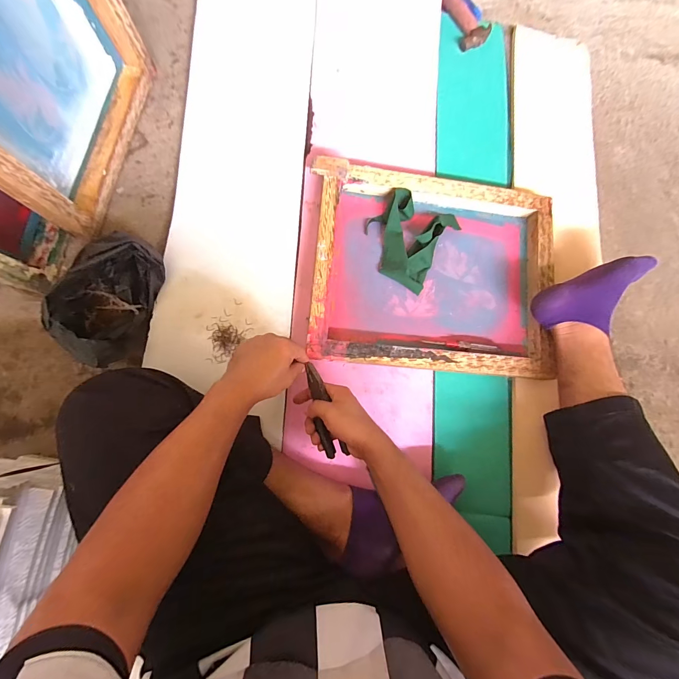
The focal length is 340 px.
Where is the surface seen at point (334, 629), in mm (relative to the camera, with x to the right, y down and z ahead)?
(-6, 298, 350)

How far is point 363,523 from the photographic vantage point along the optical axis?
0.521 m

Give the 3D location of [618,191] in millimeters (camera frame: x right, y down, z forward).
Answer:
(609, -324, 751)

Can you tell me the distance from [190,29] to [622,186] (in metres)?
0.959

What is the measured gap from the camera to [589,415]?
524 mm

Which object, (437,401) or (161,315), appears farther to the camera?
(437,401)

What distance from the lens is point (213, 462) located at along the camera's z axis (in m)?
0.381

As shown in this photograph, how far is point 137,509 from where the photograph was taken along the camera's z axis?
31.9 cm

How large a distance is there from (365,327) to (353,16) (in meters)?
0.650

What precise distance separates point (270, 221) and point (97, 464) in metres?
0.471

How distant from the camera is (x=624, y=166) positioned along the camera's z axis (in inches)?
30.39

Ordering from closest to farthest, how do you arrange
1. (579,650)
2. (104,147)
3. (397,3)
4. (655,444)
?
(579,650) < (655,444) < (104,147) < (397,3)

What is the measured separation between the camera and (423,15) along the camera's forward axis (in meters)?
0.713

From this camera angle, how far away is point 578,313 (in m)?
0.600

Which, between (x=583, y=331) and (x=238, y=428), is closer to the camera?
(x=238, y=428)

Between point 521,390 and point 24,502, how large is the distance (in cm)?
76.2

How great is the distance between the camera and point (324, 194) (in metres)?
0.620

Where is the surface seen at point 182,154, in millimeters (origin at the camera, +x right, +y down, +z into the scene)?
(-292, -342, 620)

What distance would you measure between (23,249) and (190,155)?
0.317 meters

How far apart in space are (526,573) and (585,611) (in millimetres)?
67

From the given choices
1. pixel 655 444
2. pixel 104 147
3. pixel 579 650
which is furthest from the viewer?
pixel 104 147

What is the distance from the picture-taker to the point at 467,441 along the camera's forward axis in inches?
24.66

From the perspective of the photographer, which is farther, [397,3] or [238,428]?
[397,3]
